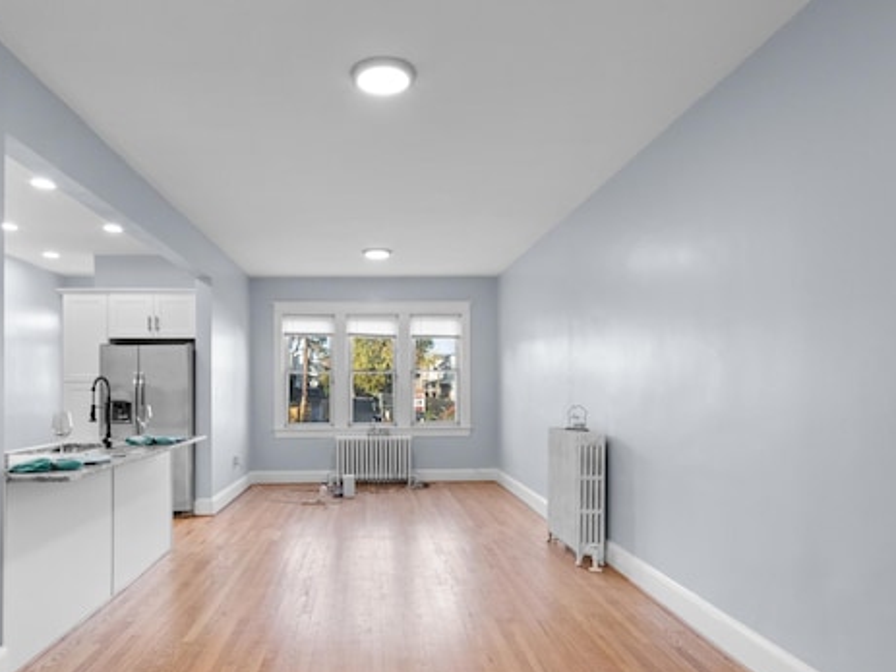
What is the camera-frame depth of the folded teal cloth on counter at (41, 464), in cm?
288.1
